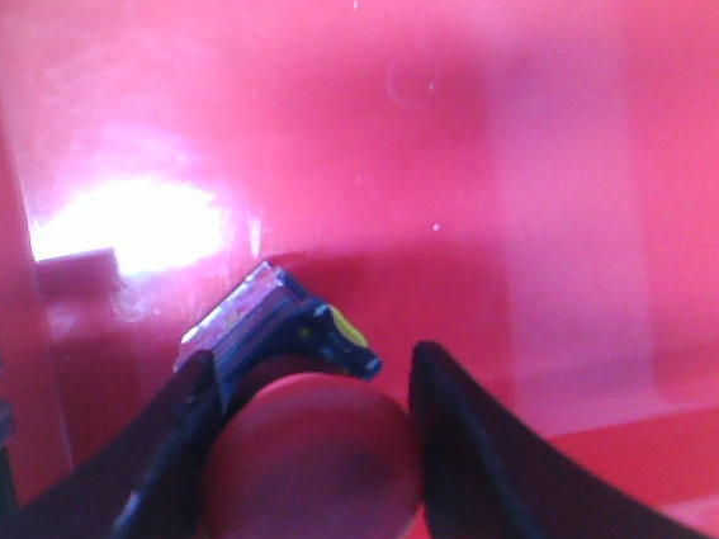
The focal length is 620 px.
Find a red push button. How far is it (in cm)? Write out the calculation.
Location: (317, 454)
Edge pixels: (211, 453), (419, 453)
Apparent size = 419 − 211 = 208 px
Real size ≈ 3.3 cm
Depth = focal length × real size ÷ apparent size = 620 × 3.3 ÷ 208 = 9.8 cm
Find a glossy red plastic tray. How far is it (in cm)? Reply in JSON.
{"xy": [353, 102], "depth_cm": 17.4}
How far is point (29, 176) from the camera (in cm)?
16.8
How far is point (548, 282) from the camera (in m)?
0.183
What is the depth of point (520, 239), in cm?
18.1
